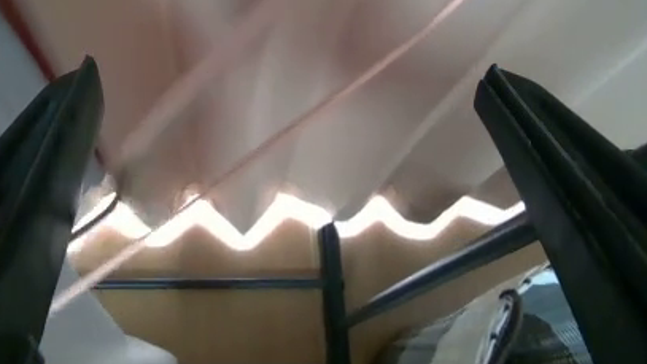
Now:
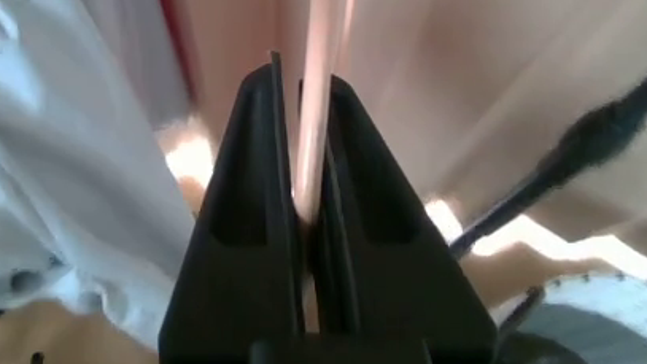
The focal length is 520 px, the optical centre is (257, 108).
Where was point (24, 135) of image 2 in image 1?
out of view
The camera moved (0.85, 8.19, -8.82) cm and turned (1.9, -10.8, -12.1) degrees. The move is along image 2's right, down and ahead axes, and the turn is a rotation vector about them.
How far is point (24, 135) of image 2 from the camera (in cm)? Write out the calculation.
Same point in image 1: out of view, so can't triangulate
Depth ≈ 29.1 cm
